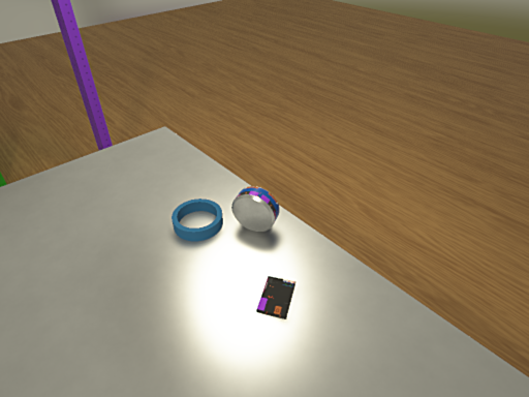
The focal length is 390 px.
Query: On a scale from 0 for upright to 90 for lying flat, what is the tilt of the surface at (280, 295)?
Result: 90°
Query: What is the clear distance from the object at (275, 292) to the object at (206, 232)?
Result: 0.14 m
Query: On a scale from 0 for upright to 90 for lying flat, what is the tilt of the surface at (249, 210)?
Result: 0°
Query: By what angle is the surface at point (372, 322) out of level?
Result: 0°
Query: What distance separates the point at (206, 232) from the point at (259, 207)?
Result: 0.11 m
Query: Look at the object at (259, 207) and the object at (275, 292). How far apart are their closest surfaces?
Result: 0.10 m
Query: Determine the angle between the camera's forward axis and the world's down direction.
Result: 51°
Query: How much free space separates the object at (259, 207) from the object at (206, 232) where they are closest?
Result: 0.02 m
